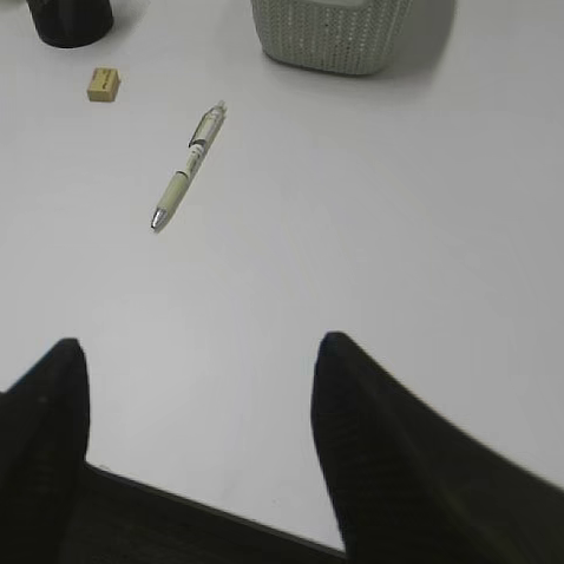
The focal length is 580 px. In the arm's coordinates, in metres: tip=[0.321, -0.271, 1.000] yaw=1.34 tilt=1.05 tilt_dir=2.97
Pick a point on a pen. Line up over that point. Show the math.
Pen: pixel (188, 169)
Going straight down, the gripper lands at: (240, 553)
Offset right in the image ~ -0.025 m
Offset up in the image ~ 0.268 m
Image right, in the arm's axes = (cos(yaw), sin(yaw)) = (cos(1.34), sin(1.34)) = (0.229, 0.973)
Image up, in the arm's axes = (-sin(yaw), cos(yaw)) = (-0.973, 0.229)
Move = offset right * image right + offset up * image up = -0.025 * (0.229, 0.973) + 0.268 * (-0.973, 0.229) = (-0.266, 0.037) m
Target = tip + move = (0.321, -0.271) + (-0.266, 0.037) = (0.055, -0.234) m
Length of the move = sqrt((-0.266)**2 + 0.037**2) = 0.269 m
Lined up before moving (within 0.02 m)? 0.269 >= 0.02, so no
